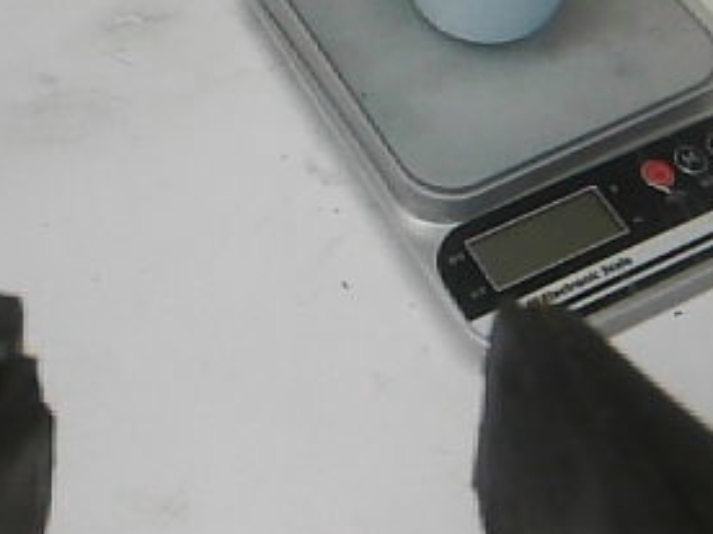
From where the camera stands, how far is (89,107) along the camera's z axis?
1.582ft

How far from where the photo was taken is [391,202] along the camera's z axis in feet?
1.462

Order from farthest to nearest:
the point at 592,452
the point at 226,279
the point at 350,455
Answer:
the point at 226,279 → the point at 350,455 → the point at 592,452

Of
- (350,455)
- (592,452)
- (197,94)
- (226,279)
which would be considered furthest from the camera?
(197,94)

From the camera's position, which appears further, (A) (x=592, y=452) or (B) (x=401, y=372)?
(B) (x=401, y=372)

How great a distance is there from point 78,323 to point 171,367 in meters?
0.037

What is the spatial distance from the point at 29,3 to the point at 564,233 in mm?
235

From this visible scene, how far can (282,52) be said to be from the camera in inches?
18.91

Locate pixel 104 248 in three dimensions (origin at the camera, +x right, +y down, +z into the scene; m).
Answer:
(-0.090, -0.006, 0.453)

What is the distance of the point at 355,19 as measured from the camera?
0.463 meters

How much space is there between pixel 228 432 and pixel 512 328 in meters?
0.314

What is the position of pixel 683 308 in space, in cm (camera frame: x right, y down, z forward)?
(11.3, 1.3, 45.6)

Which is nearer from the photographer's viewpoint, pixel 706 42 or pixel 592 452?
pixel 592 452

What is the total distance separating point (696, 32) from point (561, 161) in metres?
0.079

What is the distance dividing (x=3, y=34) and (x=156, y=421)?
0.178 m

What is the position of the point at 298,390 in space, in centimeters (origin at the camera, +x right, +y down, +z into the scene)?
(-2.0, 4.1, 43.0)

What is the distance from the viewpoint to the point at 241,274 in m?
0.451

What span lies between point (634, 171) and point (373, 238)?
0.095 metres

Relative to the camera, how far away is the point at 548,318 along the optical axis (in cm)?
11.3

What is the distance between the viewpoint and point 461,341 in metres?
0.443

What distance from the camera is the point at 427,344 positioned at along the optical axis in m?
0.441

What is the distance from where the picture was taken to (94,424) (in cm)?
42.1

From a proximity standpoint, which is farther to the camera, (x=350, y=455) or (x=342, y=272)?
(x=342, y=272)
